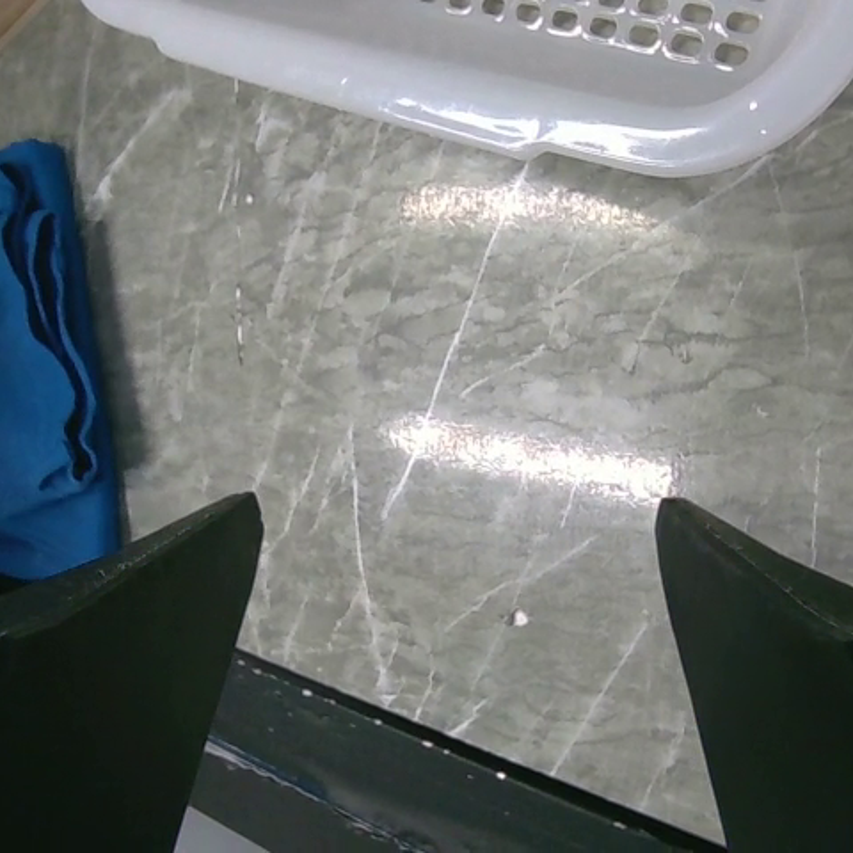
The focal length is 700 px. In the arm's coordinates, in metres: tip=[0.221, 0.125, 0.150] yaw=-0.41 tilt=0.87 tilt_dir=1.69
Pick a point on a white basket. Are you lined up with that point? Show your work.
White basket: at (585, 75)
Spot straight below the gripper: (658, 421)
Gap right in the image ≈ -0.028 m
Gap up in the image ≈ 0.127 m
Image right, in the arm's axes = (cos(yaw), sin(yaw)) = (cos(-0.41), sin(-0.41)) = (0.917, -0.399)
Image up, in the arm's axes = (-sin(yaw), cos(yaw)) = (0.399, 0.917)
Move = gap right * image right + gap up * image up = -0.028 * (0.917, -0.399) + 0.127 * (0.399, 0.917) = (0.025, 0.128) m
Target = tip + move = (0.221, 0.125) + (0.025, 0.128) = (0.246, 0.253) m
Length of the move = sqrt(0.025^2 + 0.128^2) = 0.130 m
Lined up (within 0.02 m)? 0.130 >= 0.02, so no
